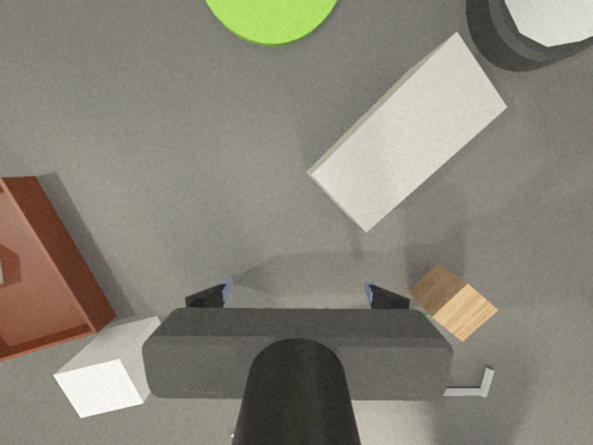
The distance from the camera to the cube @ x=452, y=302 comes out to 164 millimetres.
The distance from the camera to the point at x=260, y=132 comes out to 165 millimetres.
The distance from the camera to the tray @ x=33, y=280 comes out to 184 millimetres.
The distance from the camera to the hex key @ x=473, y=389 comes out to 222 millimetres.
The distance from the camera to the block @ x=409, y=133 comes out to 123 millimetres.
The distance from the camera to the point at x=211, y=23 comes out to 148 millimetres.
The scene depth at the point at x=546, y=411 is 237 millimetres.
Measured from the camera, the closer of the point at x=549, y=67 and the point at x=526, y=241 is the point at x=549, y=67.
